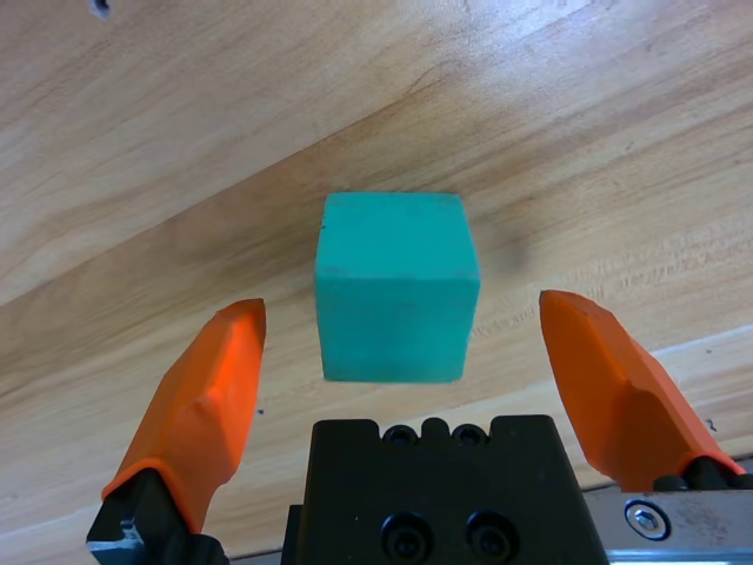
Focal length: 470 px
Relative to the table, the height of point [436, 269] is 3.6 centimeters.
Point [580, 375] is 5.1 centimeters above the table.
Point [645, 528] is 9.6 centimeters above the table.
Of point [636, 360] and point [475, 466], point [636, 360] is lower.
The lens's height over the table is 12.3 centimeters.
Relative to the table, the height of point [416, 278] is 4.0 centimeters.
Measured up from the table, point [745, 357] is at 0.0 centimeters.
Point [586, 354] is 4.9 centimeters above the table.
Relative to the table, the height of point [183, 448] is 7.8 centimeters.
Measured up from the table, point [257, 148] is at 0.0 centimeters.
